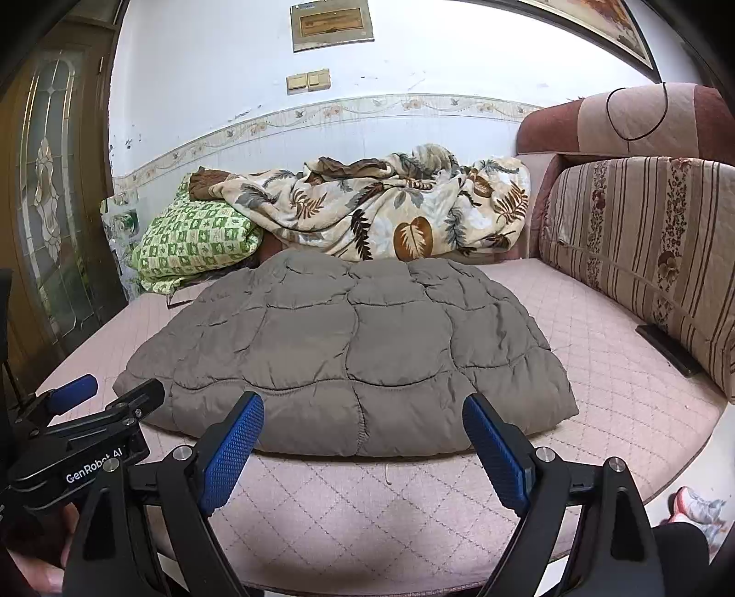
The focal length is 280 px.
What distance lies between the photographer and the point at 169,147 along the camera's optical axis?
2.924 ft

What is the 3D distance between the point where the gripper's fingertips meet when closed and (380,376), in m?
0.10

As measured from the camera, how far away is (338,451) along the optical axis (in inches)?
8.55

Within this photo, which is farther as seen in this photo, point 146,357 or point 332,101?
point 332,101

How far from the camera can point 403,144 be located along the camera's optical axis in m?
0.92

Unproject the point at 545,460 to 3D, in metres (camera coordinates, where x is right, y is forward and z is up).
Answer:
(0.055, 0.064, -0.043)

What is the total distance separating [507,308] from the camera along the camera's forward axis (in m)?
0.30

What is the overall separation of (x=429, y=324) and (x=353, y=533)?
0.20 m

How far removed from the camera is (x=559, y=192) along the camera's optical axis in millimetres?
628

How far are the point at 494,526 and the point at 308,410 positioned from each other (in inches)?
7.31

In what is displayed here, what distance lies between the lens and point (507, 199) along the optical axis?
0.71 m

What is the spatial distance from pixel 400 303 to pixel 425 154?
0.76 metres

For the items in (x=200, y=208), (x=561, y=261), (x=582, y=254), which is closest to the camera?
(x=582, y=254)

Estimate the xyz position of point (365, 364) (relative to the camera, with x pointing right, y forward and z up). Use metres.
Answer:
(0.002, 0.237, -0.040)

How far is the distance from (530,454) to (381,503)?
0.18m

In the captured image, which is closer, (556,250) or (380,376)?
(380,376)

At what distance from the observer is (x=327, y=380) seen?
0.760 feet

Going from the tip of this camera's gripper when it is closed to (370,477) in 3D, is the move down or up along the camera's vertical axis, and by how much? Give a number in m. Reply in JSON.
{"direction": "down", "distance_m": 0.107}

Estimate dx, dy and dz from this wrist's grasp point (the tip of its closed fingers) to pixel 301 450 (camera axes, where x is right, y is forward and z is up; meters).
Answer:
(-0.055, 0.094, -0.079)

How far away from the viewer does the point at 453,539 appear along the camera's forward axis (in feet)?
0.53

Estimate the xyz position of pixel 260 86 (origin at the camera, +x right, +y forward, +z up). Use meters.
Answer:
(-0.415, 0.801, 0.931)

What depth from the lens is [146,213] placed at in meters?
1.00

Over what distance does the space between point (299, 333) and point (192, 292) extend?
668 millimetres

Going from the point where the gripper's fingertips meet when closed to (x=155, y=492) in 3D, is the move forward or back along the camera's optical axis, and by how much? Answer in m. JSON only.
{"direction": "back", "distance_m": 0.076}

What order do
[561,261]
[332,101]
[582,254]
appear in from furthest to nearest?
[332,101], [561,261], [582,254]

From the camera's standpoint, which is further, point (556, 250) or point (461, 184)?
point (461, 184)

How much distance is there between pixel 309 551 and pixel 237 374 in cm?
16.8
